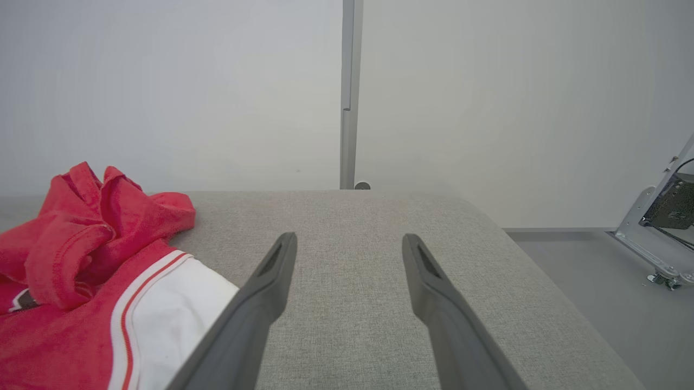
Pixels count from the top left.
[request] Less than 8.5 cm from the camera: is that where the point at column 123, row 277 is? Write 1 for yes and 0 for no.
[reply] 0
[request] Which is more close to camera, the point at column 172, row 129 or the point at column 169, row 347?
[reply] The point at column 169, row 347 is closer.
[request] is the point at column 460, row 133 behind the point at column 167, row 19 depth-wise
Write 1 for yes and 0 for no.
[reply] 1
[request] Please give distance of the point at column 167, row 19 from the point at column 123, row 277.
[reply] That's roughly 46 cm.
